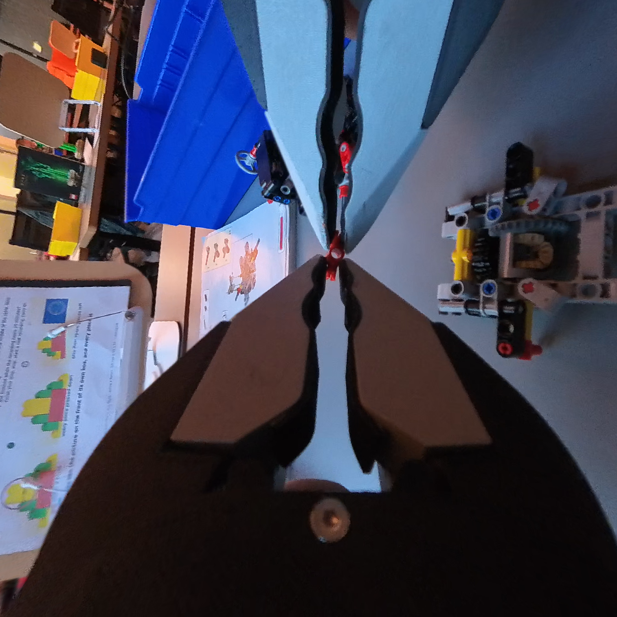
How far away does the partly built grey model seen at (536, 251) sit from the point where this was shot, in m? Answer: 0.13 meters
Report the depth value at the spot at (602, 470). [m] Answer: 0.12 meters
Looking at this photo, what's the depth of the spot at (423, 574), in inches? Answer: 2 inches
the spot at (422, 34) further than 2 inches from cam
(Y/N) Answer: Y
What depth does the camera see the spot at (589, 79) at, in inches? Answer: 5 inches
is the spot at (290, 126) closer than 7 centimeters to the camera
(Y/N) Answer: N
